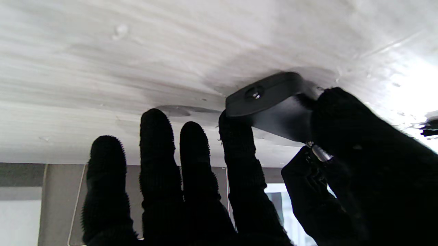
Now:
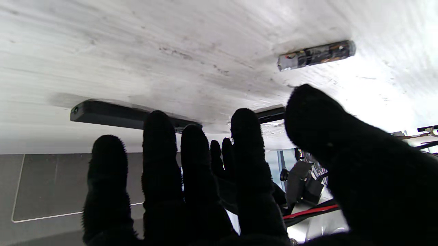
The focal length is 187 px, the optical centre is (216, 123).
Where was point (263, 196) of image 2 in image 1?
on the gripper
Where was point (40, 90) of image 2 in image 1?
[212, 45]
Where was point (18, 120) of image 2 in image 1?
[115, 120]
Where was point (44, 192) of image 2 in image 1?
hidden
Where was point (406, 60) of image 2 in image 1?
out of view
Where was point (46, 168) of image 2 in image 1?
hidden
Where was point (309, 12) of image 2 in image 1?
out of view
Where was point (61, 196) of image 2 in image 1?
hidden
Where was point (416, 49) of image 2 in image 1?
out of view
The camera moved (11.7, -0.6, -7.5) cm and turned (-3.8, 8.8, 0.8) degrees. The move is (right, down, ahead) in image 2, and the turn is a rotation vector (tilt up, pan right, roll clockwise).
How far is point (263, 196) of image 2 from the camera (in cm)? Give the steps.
Same point in image 1: it moves with the camera, so can't triangulate
Depth ≈ 9.9 cm
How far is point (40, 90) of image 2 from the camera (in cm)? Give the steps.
Same point in image 1: (212, 45)
Lens distortion: small
With the camera's turn undone = (212, 45) rotated by (3.8, -8.8, -0.8) degrees = (181, 29)
Shift in x = 181 − 40 = 141 px
Pixels from centre = 181 − 216 = -35 px
Depth = (focal length × move right − pixels from centre × move ahead) ÷ shift = (187 × 11.7 − (-35) × (-7.5)) ÷ 141 = (2187.9 − 262.5) ÷ 141 = 1925.4 ÷ 141 = 13.7 cm
